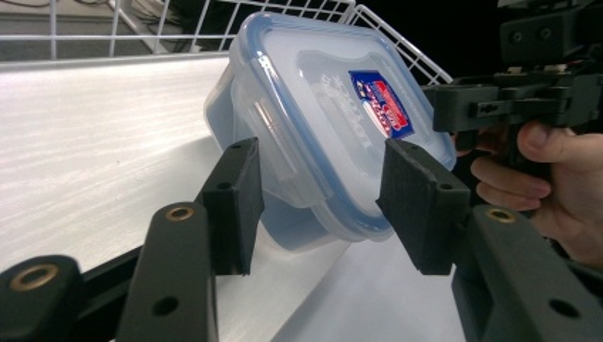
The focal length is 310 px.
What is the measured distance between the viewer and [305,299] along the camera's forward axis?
1.153ft

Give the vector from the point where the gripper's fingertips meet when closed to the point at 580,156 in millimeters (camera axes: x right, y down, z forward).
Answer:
(166, -12, 81)

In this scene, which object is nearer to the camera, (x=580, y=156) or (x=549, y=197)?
(x=580, y=156)

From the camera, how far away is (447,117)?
0.171 m

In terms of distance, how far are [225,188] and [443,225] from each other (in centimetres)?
5.8

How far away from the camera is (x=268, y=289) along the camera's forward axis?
12.74 inches

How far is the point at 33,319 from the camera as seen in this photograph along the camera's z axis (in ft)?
0.158

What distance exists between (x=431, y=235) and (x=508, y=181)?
190 millimetres

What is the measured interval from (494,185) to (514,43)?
10.6cm

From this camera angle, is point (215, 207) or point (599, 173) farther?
point (599, 173)

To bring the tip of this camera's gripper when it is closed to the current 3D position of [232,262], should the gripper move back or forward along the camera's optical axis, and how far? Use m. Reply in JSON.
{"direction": "back", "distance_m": 0.024}

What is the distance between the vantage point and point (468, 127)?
0.175 meters

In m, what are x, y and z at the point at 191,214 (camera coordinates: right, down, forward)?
(-0.027, 0.011, 0.076)

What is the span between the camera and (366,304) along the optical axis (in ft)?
1.282

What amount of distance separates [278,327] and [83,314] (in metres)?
0.277

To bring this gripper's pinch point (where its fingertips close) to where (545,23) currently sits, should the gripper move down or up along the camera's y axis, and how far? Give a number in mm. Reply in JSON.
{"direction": "up", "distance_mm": 101}

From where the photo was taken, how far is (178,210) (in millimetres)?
78

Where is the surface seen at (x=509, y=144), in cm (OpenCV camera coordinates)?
(14.6, -1.9, 21.5)

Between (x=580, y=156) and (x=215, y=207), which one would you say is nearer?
(x=215, y=207)

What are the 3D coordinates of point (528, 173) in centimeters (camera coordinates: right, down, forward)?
(16.7, 0.1, 22.5)

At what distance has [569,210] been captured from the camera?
0.222 m

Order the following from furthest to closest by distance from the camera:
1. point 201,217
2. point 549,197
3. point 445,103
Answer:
1. point 549,197
2. point 445,103
3. point 201,217

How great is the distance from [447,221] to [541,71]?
0.661 ft

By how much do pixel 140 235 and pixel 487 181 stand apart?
0.307 meters

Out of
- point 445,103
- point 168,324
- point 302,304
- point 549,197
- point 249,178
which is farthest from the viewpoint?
point 302,304

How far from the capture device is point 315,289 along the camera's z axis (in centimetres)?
36.9

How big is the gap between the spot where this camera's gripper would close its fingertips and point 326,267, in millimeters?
298
